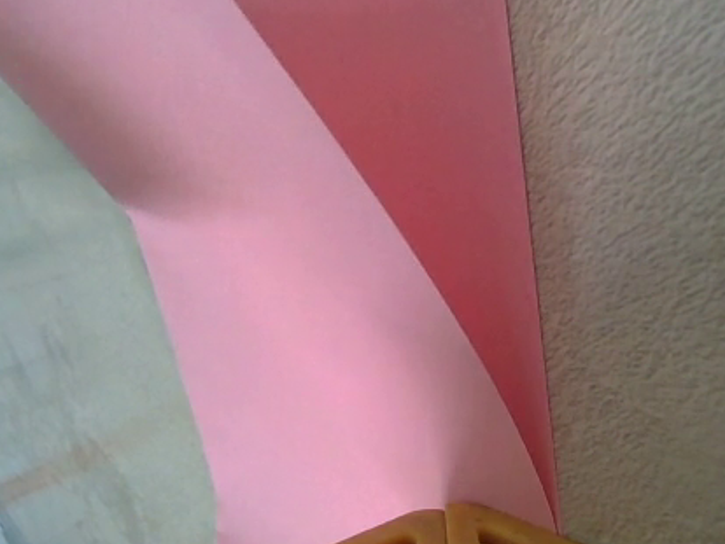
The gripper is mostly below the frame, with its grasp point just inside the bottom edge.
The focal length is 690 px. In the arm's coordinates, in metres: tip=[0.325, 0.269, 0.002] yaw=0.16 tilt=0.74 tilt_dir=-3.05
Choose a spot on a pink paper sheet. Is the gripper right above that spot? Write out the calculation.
Pink paper sheet: at (352, 411)
Going straight down, the gripper lands at: (456, 538)
Offset right in the picture ≈ -0.019 m
Offset up in the picture ≈ 0.011 m
Picture right, in the arm's axes = (cos(yaw), sin(yaw)) = (cos(0.16), sin(0.16)) = (0.987, 0.159)
Picture up, in the arm's axes = (-sin(yaw), cos(yaw)) = (-0.159, 0.987)
Move = offset right * picture right + offset up * picture up = -0.019 * (0.987, 0.159) + 0.011 * (-0.159, 0.987) = (-0.021, 0.008) m
New position = tip + move = (0.325, 0.269) + (-0.021, 0.008) = (0.304, 0.277) m
Length of the move = sqrt((-0.021)^2 + 0.008^2) = 0.022 m
Lined up (within 0.02 m)? 0.022 >= 0.02, so no
